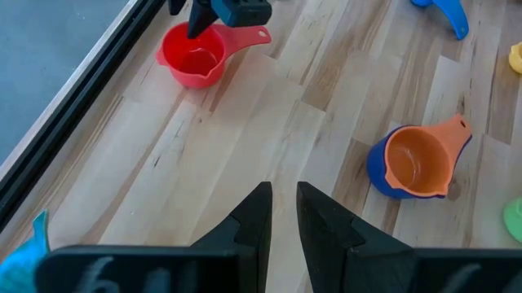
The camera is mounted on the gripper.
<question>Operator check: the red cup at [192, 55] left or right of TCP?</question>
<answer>left</answer>
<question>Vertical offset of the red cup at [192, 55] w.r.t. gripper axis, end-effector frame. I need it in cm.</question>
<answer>5.3 cm up</answer>
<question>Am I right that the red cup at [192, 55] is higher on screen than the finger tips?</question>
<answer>yes</answer>
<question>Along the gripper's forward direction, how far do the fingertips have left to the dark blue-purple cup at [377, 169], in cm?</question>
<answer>approx. 18.7 cm</answer>
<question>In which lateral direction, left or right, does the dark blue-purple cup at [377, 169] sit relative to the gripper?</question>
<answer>right</answer>
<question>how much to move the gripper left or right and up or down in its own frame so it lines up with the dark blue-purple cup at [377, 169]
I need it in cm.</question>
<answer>12.3 cm right / 7.3 cm down</answer>
